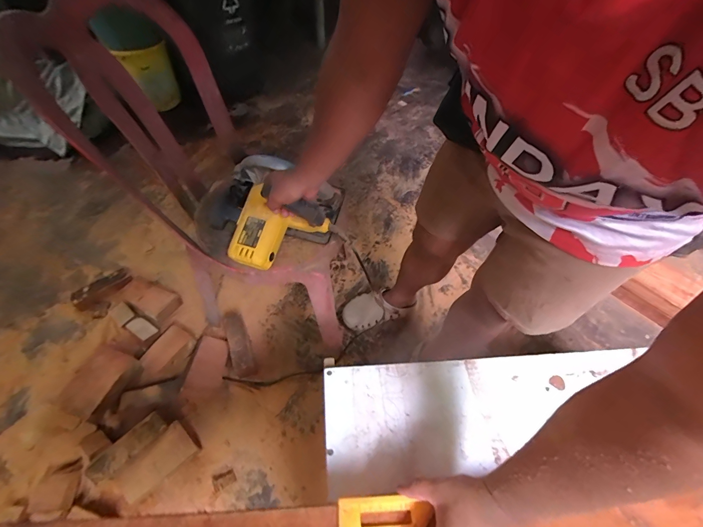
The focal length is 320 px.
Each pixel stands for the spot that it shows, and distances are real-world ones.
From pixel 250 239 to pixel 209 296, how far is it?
25.65 inches

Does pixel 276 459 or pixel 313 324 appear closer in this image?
pixel 276 459

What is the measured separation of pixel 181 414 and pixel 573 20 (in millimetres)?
1192

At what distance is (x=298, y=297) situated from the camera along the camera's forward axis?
1.251 m

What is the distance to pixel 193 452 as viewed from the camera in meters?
0.902

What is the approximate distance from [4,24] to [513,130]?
68.4 cm

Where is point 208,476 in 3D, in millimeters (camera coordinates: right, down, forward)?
(-393, 585, 888)

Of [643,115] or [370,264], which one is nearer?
[643,115]

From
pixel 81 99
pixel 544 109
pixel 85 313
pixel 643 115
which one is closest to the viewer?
pixel 643 115

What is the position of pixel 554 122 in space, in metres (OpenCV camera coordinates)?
(0.136, -0.094, 0.216)

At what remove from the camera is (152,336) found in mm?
1068

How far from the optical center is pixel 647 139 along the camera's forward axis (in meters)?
0.179

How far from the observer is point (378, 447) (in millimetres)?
490

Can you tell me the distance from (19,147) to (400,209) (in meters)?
2.233

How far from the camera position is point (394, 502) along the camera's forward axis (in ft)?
1.319

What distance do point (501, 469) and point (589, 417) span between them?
13.1 centimetres

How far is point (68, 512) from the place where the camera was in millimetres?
809

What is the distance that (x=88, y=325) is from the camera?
1135 mm

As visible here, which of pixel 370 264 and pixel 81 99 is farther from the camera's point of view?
pixel 81 99

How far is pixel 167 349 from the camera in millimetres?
1028

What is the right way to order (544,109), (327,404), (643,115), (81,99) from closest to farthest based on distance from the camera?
1. (643,115)
2. (544,109)
3. (327,404)
4. (81,99)

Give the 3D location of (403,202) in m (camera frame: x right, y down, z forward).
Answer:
(0.256, -0.303, 1.598)

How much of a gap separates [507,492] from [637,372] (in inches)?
7.44
